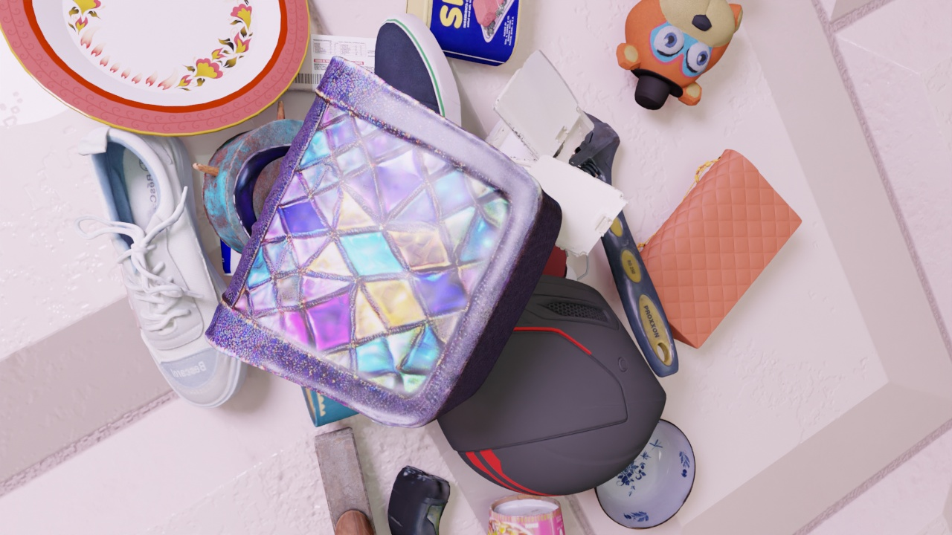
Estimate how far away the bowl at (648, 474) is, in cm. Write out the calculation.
Edge pixels: (687, 437), (610, 519)
Actual size ≈ 11.5 cm
Apparent size = sqrt((687 - 610)^2 + (519 - 437)^2) = 112 px
Focal length ≈ 680 px
Distance = focal length * actual size / apparent size = 680 * 11.5 / 112 = 69.8 cm
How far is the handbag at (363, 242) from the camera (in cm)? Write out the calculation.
Edge pixels: (457, 124), (325, 394)
Actual size ≈ 20.9 cm
Apparent size = sqrt((457 - 325)^2 + (394 - 124)^2) = 301 px
Distance = focal length * actual size / apparent size = 680 * 20.9 / 301 = 47.2 cm
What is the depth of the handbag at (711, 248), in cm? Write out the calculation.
Edge pixels: (784, 199), (673, 336)
Actual size ≈ 18.0 cm
Apparent size = sqrt((784 - 673)^2 + (336 - 199)^2) = 176 px
Distance = focal length * actual size / apparent size = 680 * 18.0 / 176 = 69.5 cm
